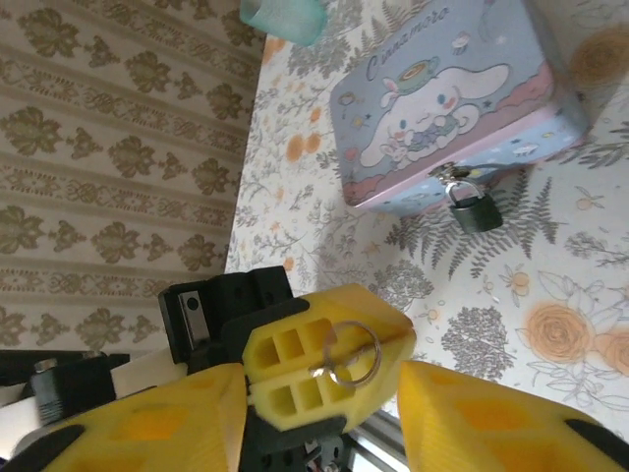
Question: left/right distance from the fingertips to the small dark squarish padlock located at <476, 209>
(A) 4.8 inches to the right
(B) 4.8 inches to the left
Answer: A

Question: I need to line up with the pale blue cartoon-printed rectangular tin located at <453, 89>. How far sideways?
(A) 3.8 inches to the left
(B) 3.8 inches to the right
Answer: B

Question: Find the gripper-frame vertical offset from the pointing axis to the pale blue cartoon-printed rectangular tin located at <453, 89>.
(A) 2.0 inches down
(B) 2.0 inches up
Answer: B

Question: How far ahead of the fingertips, in the direction they point, is the pale blue cartoon-printed rectangular tin located at <453, 89>?
(A) 12.2 inches
(B) 8.4 inches
Answer: B

Question: tcp to the small dark squarish padlock located at <476, 209> along the approach axis, how far
(A) 16.3 inches
(B) 8.0 inches
Answer: B

